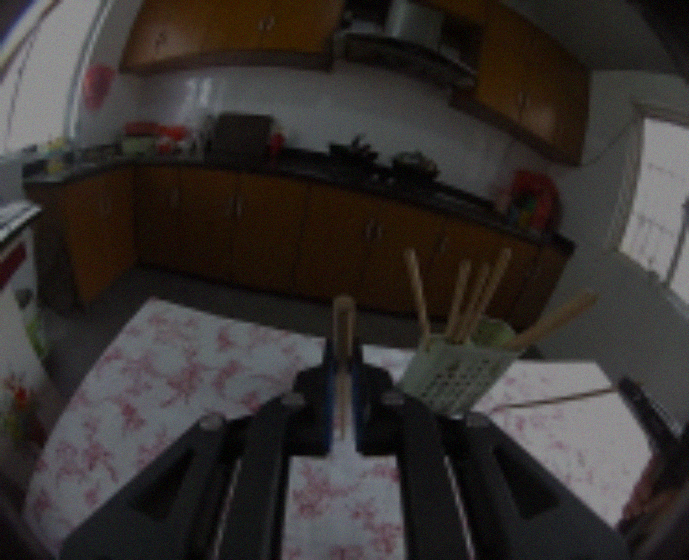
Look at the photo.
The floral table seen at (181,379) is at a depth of two hundred eighty-one millimetres.
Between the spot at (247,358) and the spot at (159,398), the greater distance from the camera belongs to the spot at (247,358).
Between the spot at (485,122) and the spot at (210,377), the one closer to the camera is the spot at (210,377).
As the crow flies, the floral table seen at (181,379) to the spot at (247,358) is one hundred three millimetres.
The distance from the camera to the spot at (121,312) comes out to one thousand forty-one millimetres.
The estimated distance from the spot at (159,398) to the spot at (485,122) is two thousand two hundred forty-nine millimetres.
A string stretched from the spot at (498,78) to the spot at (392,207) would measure one thousand one hundred seventy millimetres.
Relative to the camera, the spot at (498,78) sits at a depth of one thousand eighty-four millimetres.
